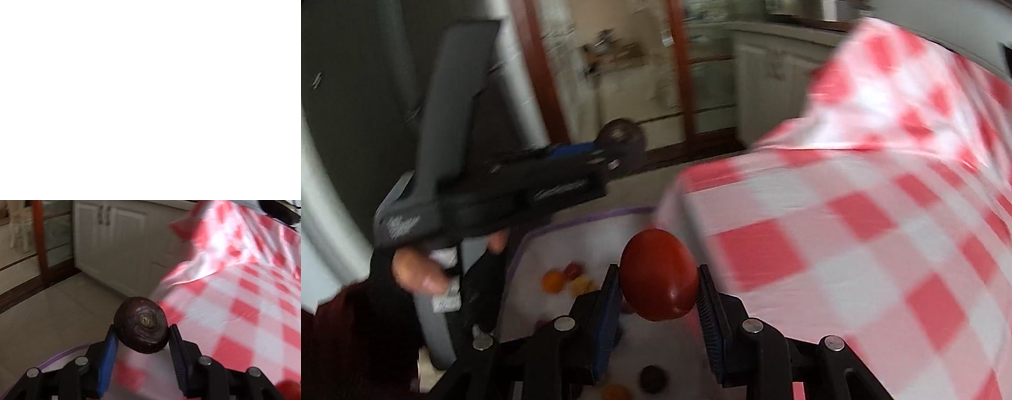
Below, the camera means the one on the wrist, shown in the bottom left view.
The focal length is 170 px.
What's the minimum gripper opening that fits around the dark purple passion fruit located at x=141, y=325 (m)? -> Around 0.04 m across.
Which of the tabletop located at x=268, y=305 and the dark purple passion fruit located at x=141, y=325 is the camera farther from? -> The tabletop, it's more distant.
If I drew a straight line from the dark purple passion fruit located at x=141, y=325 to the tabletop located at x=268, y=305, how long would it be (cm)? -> Looks like 31 cm.
